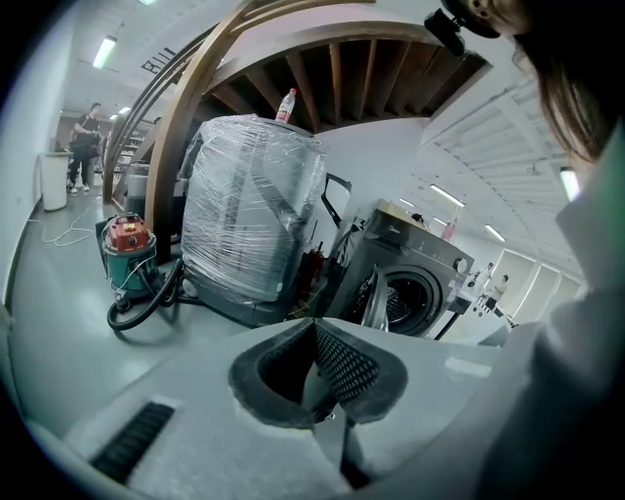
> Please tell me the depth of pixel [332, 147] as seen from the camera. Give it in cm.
167.1 centimeters
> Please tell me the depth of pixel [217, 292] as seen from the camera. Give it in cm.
70.7 centimeters
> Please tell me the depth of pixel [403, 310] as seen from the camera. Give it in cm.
73.9 centimeters
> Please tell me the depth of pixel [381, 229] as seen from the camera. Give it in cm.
55.6 centimeters
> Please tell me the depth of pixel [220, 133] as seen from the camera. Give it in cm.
49.8 centimeters
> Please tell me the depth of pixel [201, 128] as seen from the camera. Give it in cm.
52.7 centimeters
